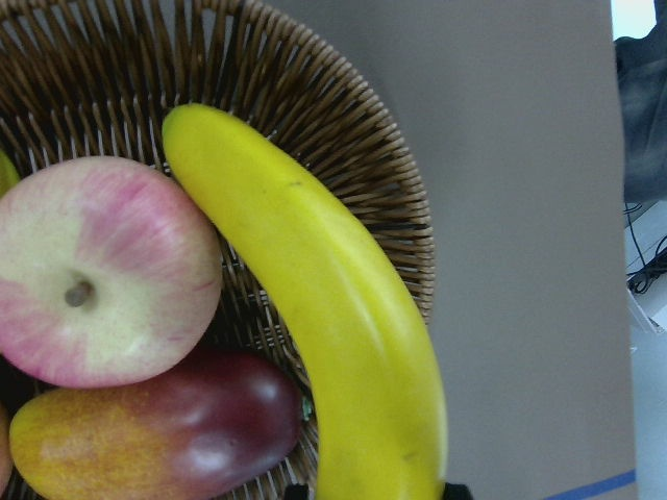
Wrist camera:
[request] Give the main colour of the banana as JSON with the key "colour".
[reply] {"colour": "yellow"}
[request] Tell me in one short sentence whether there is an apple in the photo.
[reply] Yes, there is an apple in the photo.
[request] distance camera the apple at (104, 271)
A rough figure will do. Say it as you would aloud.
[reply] Sixteen centimetres
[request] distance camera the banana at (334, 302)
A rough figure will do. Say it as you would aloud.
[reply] Fourteen centimetres
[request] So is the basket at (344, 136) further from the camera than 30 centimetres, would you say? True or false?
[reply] False
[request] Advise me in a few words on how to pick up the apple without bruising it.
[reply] Grip its sides gently and lift slowly.
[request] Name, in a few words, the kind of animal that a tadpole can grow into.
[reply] A frog or toad.
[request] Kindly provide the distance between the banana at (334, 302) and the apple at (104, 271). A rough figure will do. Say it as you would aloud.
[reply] Eight centimetres
